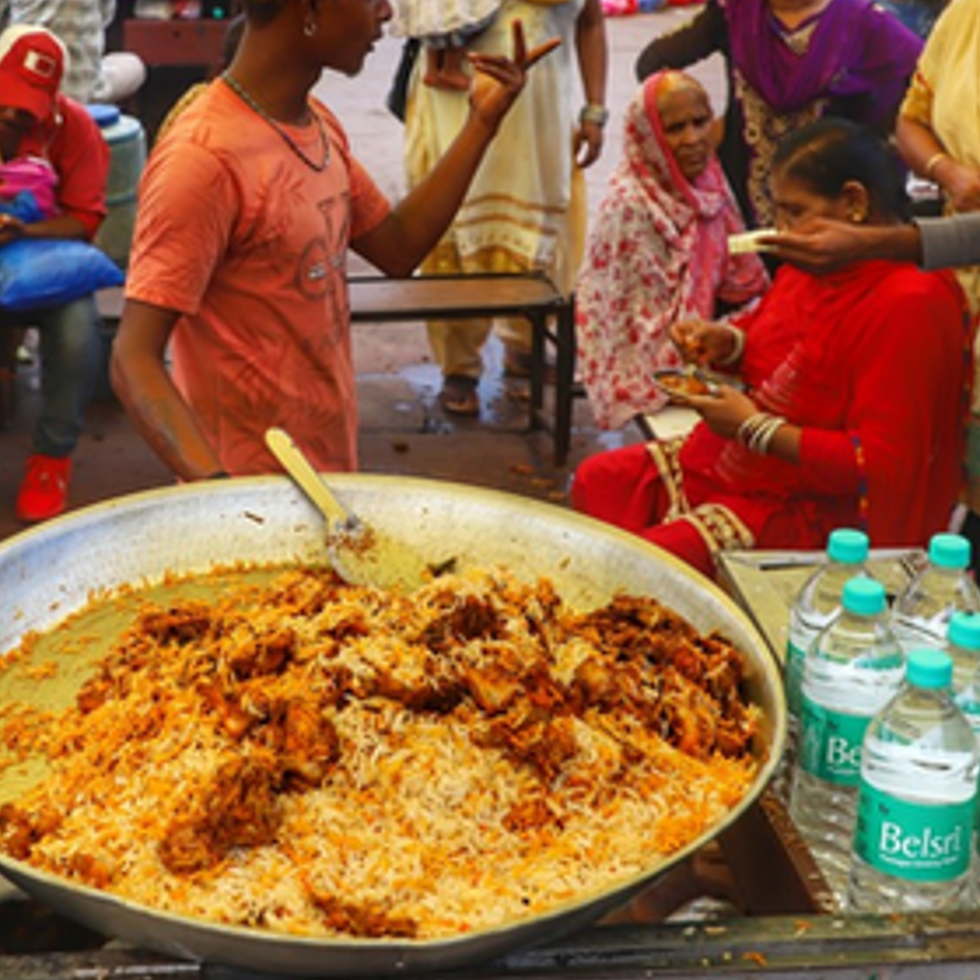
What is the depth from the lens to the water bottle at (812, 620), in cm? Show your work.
Edge pixels: (864, 532), (789, 710)
Real size across the view ≈ 21.9 cm
Apparent size = √((864 - 789)² + (710 - 532)²) = 193 px
Focal length ≈ 1710 px
Distance = focal length × real size / apparent size = 1710 × 21.9 / 193 = 194.0 cm
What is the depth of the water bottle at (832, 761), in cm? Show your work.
Edge pixels: (879, 583), (810, 851)
Real size across the view ≈ 29.3 cm
Apparent size = √((879 - 810)² + (851 - 583)²) = 277 px
Distance = focal length × real size / apparent size = 1710 × 29.3 / 277 = 180.9 cm
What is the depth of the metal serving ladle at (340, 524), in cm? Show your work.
Edge pixels: (265, 432), (423, 580)
Real size across the view ≈ 26.2 cm
Apparent size = √((423 - 265)² + (580 - 432)²) = 216 px
Distance = focal length × real size / apparent size = 1710 × 26.2 / 216 = 207.4 cm
